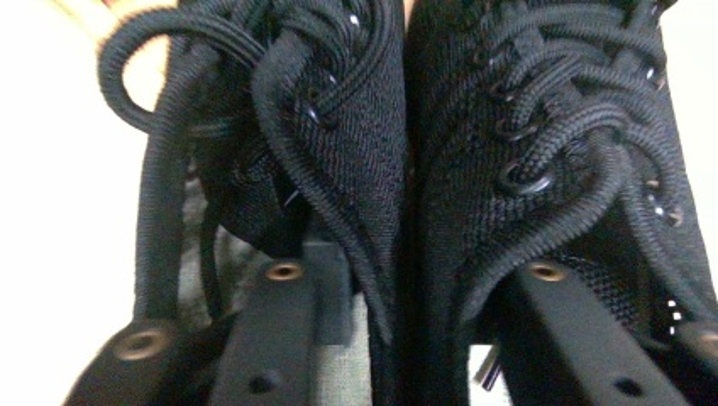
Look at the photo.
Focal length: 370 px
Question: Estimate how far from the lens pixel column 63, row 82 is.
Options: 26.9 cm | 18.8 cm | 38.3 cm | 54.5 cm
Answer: 18.8 cm

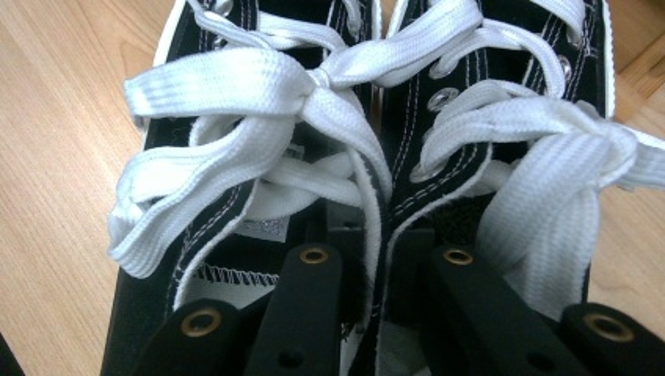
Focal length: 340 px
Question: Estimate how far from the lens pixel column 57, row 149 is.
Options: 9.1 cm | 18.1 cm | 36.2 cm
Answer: 18.1 cm

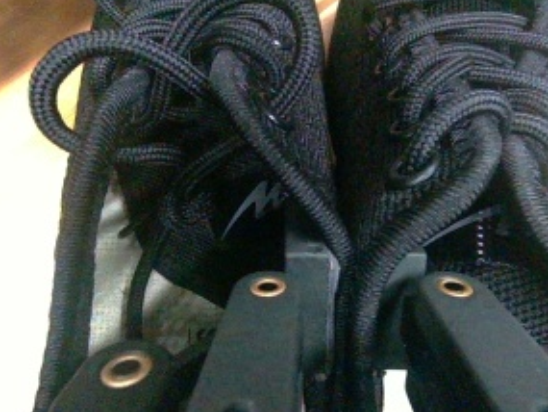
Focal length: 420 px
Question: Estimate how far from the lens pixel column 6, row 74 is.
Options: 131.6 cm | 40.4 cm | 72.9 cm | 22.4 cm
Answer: 22.4 cm

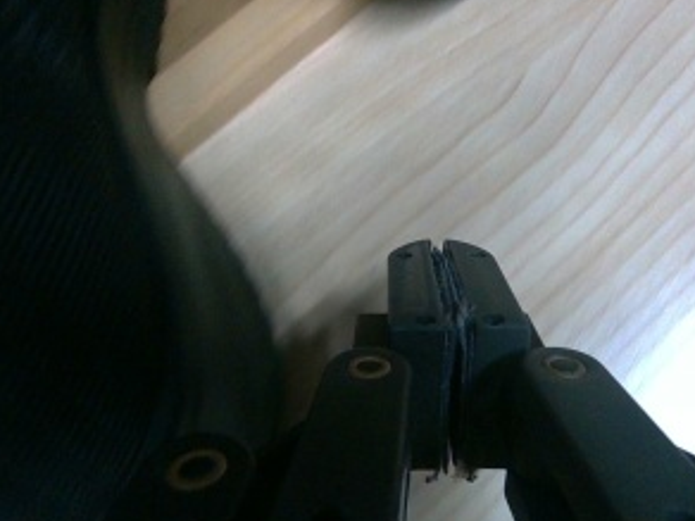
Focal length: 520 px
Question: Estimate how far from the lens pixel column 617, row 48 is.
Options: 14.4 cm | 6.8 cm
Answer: 14.4 cm

